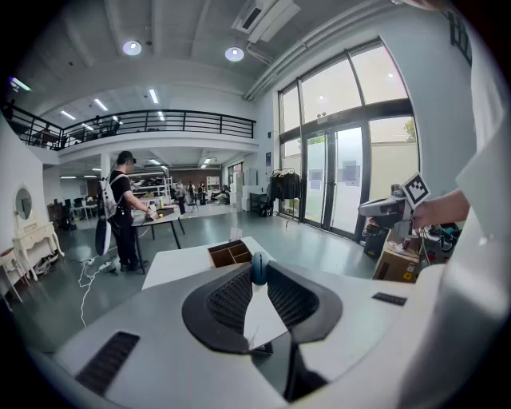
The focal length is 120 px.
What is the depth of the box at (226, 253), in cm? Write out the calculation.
Physical span ≈ 19.9 cm
Edge pixels: (210, 257), (248, 249)
Span in pixels = √((248 - 210)² + (257 - 249)²) = 39 px
Distance from the camera = focal length · physical span / span in pixels = 120 · 19.9 / 39 = 61.2 cm
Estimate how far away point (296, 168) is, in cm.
337.3
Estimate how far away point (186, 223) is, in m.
3.48
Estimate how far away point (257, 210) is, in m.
4.40
